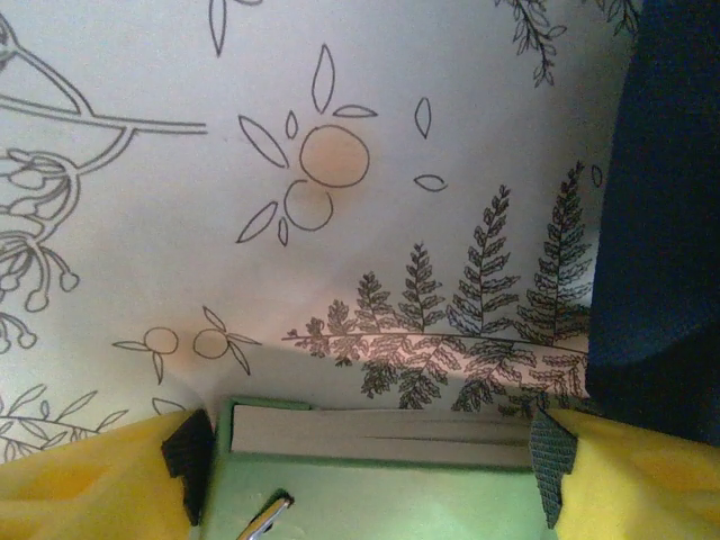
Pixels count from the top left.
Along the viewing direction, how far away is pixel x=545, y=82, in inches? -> Somewhere near 3.3 inches.
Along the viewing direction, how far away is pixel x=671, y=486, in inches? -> Somewhere near 2.6 inches.
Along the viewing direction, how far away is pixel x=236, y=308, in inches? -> Somewhere near 3.3 inches.
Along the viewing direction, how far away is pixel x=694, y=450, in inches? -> Somewhere near 2.7 inches.
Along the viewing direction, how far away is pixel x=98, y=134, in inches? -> Somewhere near 2.7 inches.
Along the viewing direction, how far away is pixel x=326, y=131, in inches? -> Somewhere near 3.0 inches.
